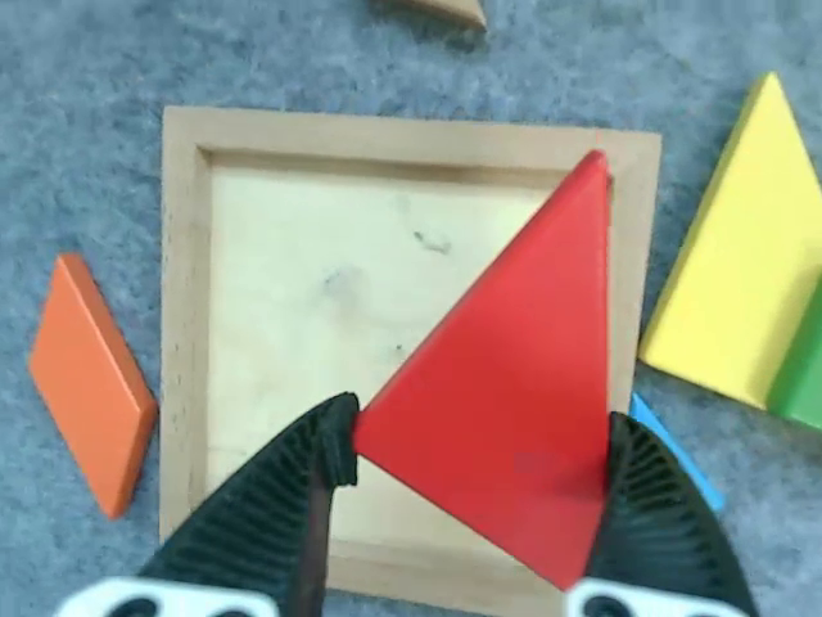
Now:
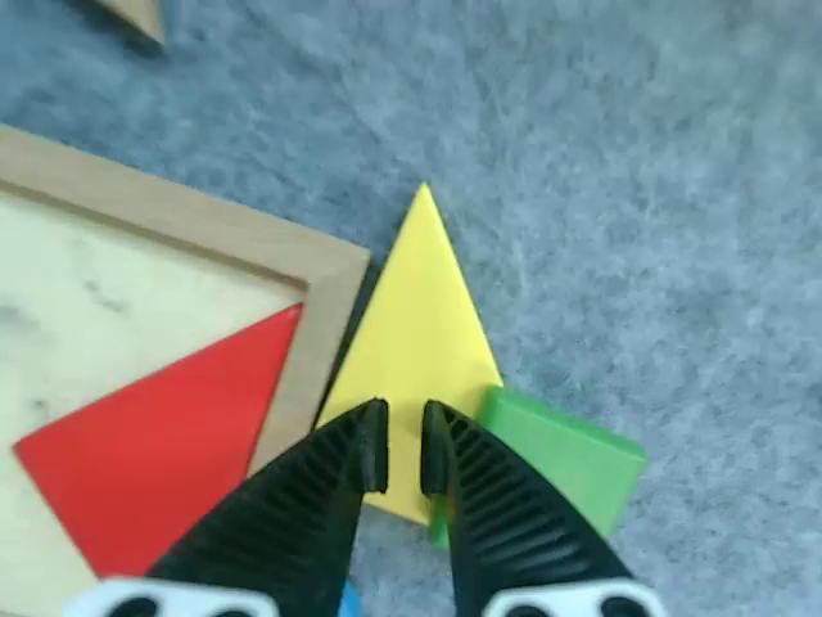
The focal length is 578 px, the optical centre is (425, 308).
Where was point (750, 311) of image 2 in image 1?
out of view
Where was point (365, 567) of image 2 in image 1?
[739, 479]
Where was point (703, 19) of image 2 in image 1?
out of view
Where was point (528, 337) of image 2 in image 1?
out of view
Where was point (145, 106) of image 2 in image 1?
[474, 92]
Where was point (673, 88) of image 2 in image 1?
out of view
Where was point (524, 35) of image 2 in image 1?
out of view
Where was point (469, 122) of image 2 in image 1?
[771, 28]
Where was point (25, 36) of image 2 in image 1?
[367, 60]
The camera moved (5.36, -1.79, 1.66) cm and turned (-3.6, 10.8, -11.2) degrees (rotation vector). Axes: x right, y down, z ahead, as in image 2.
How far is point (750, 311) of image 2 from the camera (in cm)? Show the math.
Same point in image 1: out of view, so can't triangulate
Depth by eye: about 12.7 cm
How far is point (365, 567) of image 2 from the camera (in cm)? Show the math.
Same point in image 1: (739, 479)
Lens distortion: small
Without the rotation = (739, 479) rotated by (3.6, -10.8, 11.2) degrees = (575, 472)
Parallax in x = 575 - 365 = 210 px
Pixels from centre = 575 - 425 = 150 px
Depth = (focal length * move right - pixels from centre * move ahead) / parallax = (578 * 5.36 - 150 * 1.66) / 210 = (3098.08 - 249) / 210 = 2849.08 / 210 = 13.6 cm
